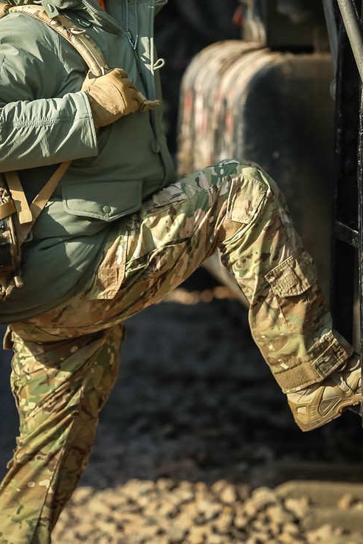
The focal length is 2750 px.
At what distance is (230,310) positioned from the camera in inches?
604

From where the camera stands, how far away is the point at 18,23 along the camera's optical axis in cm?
595

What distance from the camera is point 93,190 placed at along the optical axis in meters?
6.04

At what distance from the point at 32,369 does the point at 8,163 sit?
94cm

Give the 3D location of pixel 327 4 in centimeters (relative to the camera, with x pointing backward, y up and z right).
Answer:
(-632, 62, 34)

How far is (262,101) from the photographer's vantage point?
26.6ft

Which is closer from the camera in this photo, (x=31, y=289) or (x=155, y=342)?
(x=31, y=289)

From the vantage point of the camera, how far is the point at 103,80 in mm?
5835

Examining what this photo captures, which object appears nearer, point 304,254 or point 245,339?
point 304,254

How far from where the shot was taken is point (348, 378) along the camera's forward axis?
600 cm

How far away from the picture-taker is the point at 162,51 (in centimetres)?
1250

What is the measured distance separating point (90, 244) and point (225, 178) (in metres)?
0.35

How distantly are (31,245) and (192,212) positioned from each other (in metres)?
0.36

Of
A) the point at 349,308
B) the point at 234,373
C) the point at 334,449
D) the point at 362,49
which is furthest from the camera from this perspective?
the point at 234,373

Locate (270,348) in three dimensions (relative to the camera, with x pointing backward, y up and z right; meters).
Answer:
(-6.02, -0.17, 0.19)

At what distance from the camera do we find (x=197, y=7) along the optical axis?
36.9 ft

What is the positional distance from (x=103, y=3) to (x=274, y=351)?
104cm

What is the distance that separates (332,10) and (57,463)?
124 cm

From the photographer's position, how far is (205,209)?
6.08 meters

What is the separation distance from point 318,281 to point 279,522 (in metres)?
3.15

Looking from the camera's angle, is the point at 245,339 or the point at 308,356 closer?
the point at 308,356

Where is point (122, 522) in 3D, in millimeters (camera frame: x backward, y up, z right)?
(-9332, -847, -201)

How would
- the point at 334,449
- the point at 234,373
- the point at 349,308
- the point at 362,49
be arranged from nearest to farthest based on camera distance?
the point at 362,49, the point at 349,308, the point at 334,449, the point at 234,373
